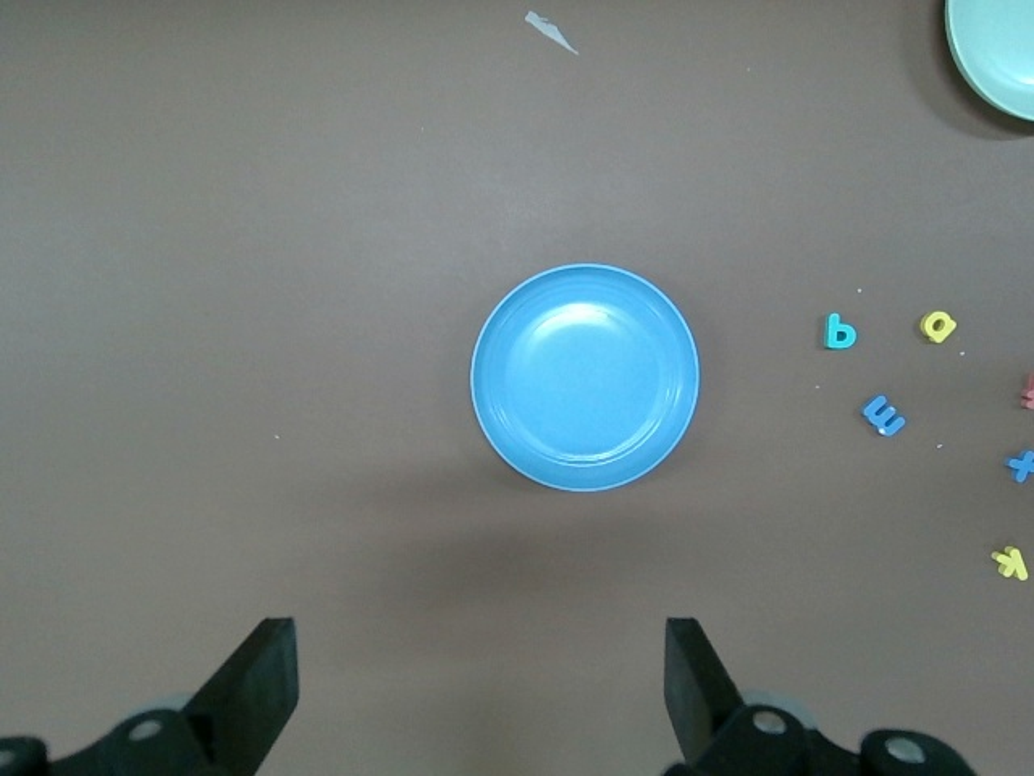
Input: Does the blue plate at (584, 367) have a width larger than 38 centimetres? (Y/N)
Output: N
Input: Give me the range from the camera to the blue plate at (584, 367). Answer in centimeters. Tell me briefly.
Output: The camera is 55.6 centimetres from the blue plate at (584, 367).
